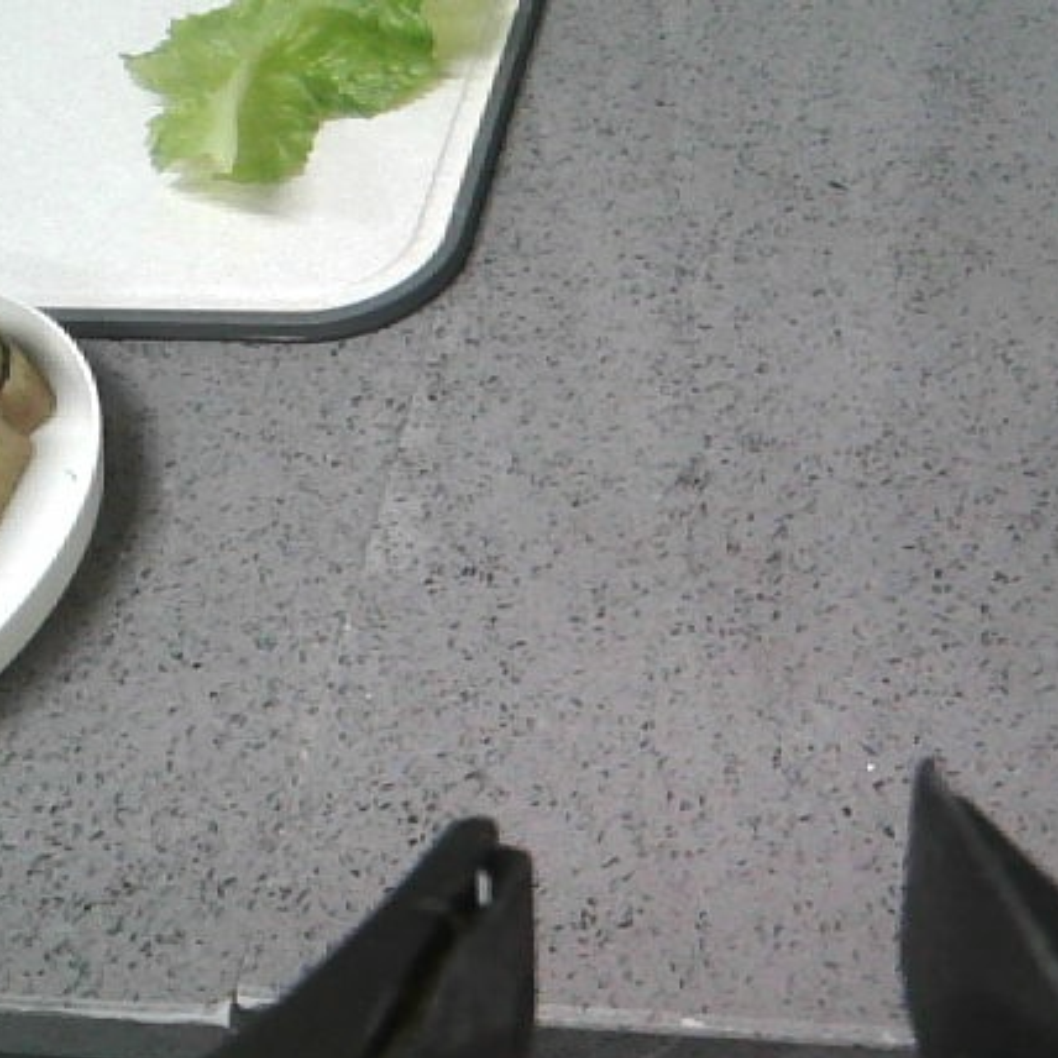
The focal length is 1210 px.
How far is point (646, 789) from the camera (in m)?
0.277
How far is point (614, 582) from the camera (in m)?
0.312
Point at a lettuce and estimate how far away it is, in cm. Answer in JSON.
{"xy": [245, 75], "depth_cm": 41.2}
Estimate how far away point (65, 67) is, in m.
0.462
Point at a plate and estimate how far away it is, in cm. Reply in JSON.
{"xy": [28, 562], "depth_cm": 31.9}
